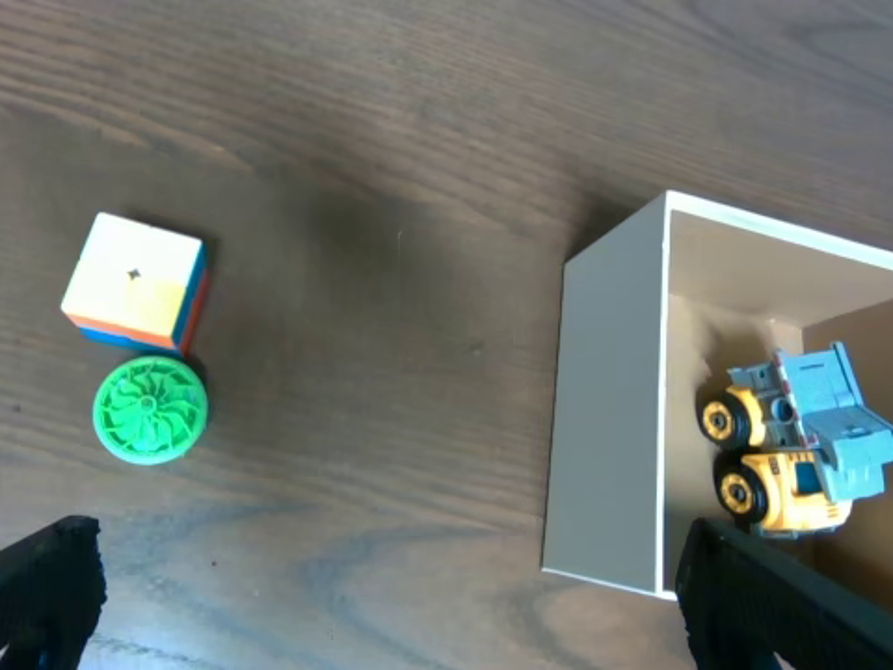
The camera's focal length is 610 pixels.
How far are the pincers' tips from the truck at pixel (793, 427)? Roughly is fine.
~32 centimeters

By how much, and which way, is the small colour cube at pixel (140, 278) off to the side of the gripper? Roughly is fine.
left by 11 centimeters

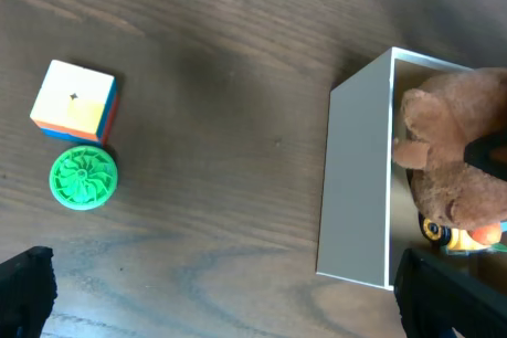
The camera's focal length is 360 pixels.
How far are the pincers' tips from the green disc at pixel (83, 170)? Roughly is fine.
~22 centimeters

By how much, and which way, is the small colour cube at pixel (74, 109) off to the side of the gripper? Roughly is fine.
left by 11 centimeters

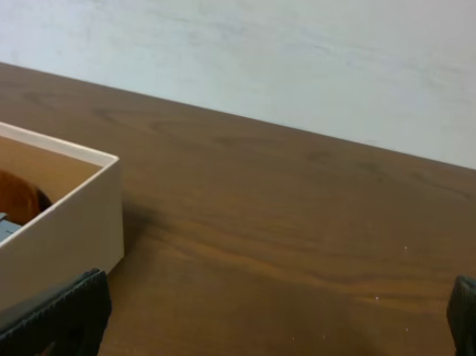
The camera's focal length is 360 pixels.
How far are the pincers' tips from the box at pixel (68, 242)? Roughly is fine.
~19 centimeters

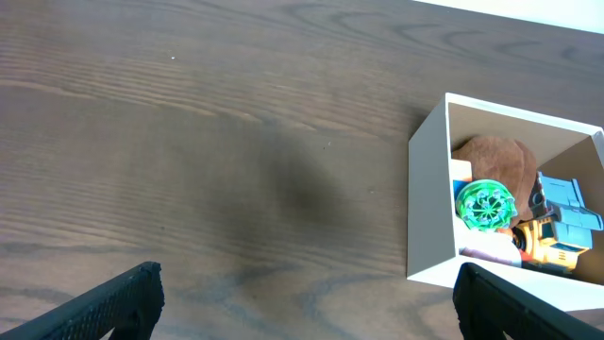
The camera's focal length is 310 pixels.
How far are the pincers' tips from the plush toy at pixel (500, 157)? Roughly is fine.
~32 centimeters

